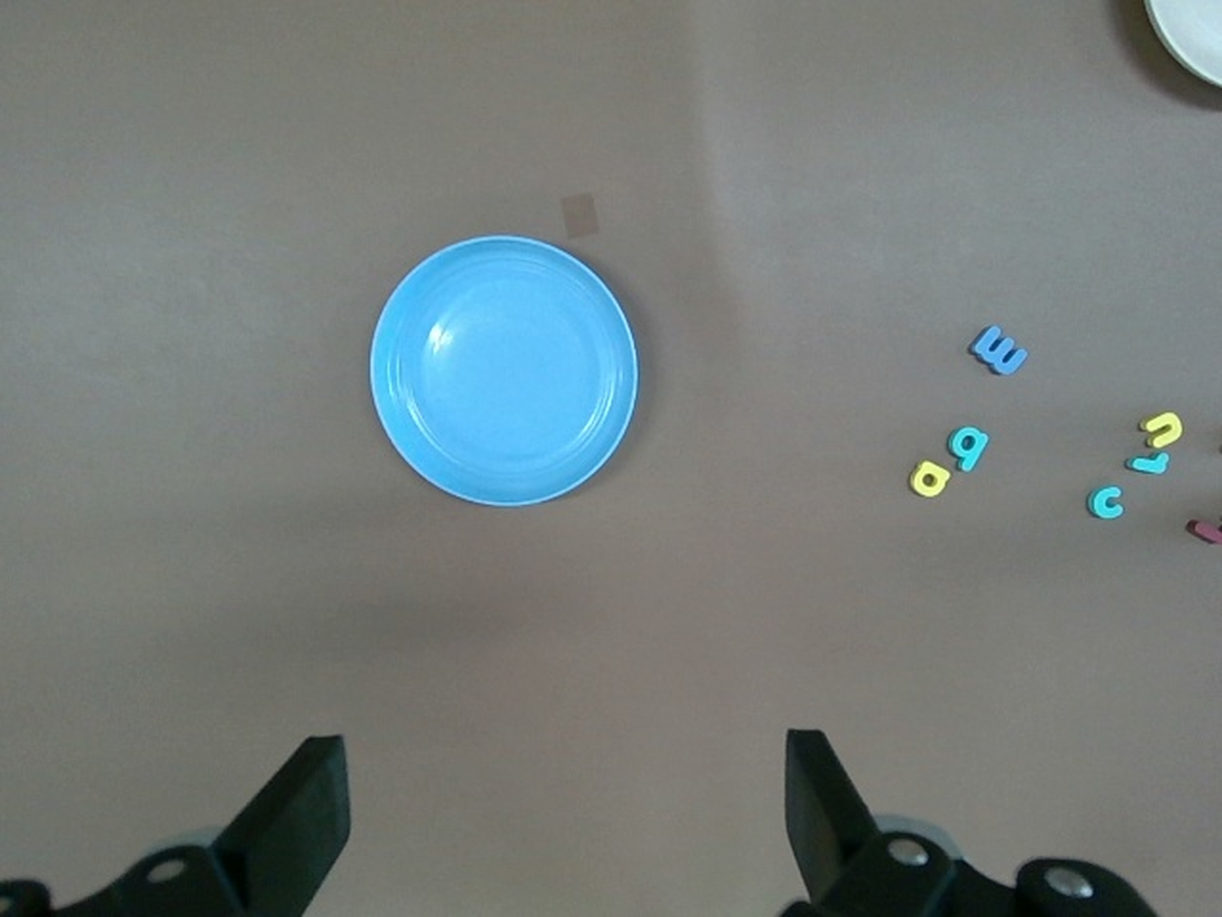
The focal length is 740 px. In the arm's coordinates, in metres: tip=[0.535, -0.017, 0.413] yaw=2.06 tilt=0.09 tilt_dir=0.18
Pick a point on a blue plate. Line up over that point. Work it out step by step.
Blue plate: pixel (503, 362)
Where the gripper would land: (619, 452)
Gap right in the picture ~ -0.085 m
Gap up in the picture ~ 0.072 m
Picture right, in the arm's axes = (cos(yaw), sin(yaw)) = (cos(2.06), sin(2.06)) = (-0.470, 0.883)
Picture up, in the arm's axes = (-sin(yaw), cos(yaw)) = (-0.883, -0.470)
Move = gap right * picture right + gap up * picture up = -0.085 * (-0.470, 0.883) + 0.072 * (-0.883, -0.470) = (-0.024, -0.109) m
New position = tip + move = (0.535, -0.017) + (-0.024, -0.109) = (0.511, -0.126) m
Length of the move = sqrt((-0.024)**2 + (-0.109)**2) = 0.112 m
Lined up before the move (within 0.02 m)? 0.112 >= 0.02, so no
